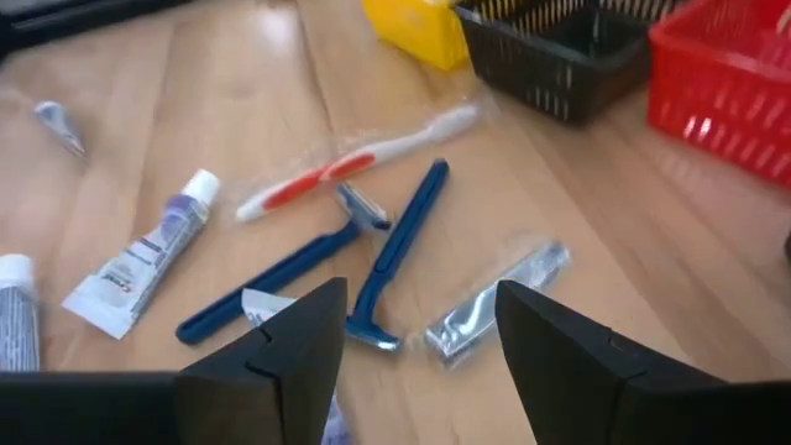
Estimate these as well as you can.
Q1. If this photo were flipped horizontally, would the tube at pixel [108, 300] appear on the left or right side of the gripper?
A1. right

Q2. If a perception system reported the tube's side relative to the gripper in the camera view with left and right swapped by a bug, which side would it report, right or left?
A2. right

